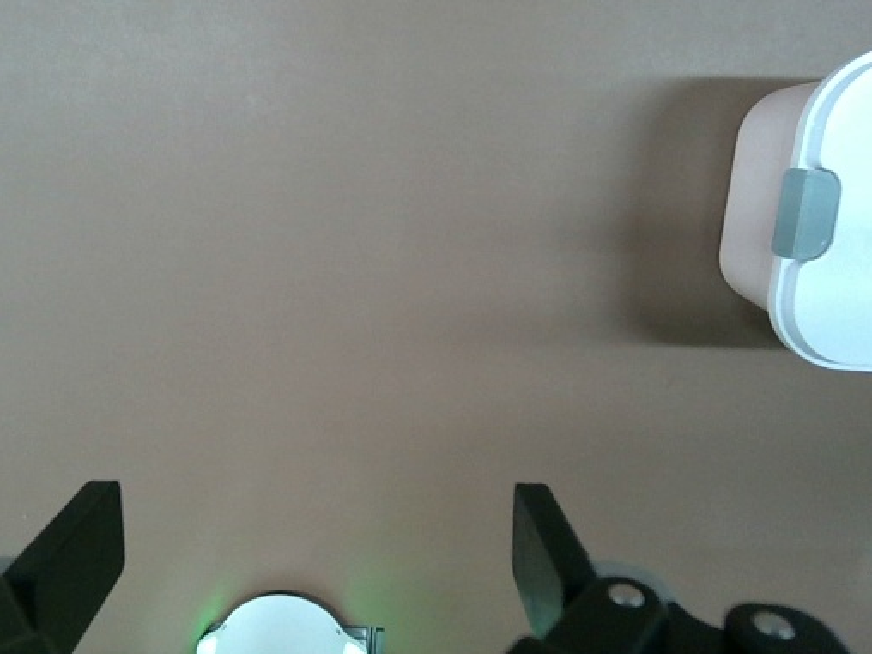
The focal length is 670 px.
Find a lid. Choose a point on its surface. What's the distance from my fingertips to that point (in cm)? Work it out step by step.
Where the fingertips would meet: pixel (317, 519), depth ≈ 16.4 cm
Lid: pixel (836, 287), depth ≈ 48.8 cm
Ahead = object depth - fingertip depth = 48.8 - 16.4 = 32.4 cm
Right of the fingertips ≈ 36.4 cm
Down from the fingertips ≈ -4.8 cm
Distance = √(ahead² + right² + down²) = √(32.4² + 36.4² + (-4.8)²) = 49.0 cm
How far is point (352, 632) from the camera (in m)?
0.739
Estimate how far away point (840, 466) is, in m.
0.688
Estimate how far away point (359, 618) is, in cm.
73.5
